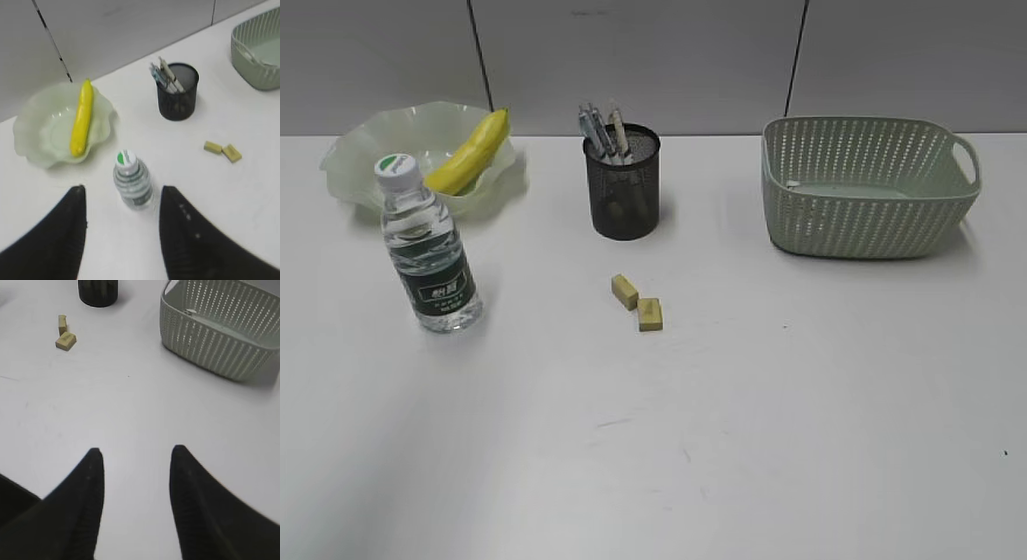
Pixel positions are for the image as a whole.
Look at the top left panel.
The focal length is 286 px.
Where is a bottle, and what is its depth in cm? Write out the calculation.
Pixel: (133, 180)
Opposite edges: (116, 186), (148, 170)
Apparent size = √((148 − 116)² + (186 − 170)²) = 36 px
True size ≈ 5.6 cm
Distance = focal length × true size / apparent size = 286 × 5.6 / 36 = 44.5 cm
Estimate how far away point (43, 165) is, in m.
0.567
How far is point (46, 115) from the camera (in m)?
0.665
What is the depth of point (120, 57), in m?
0.699
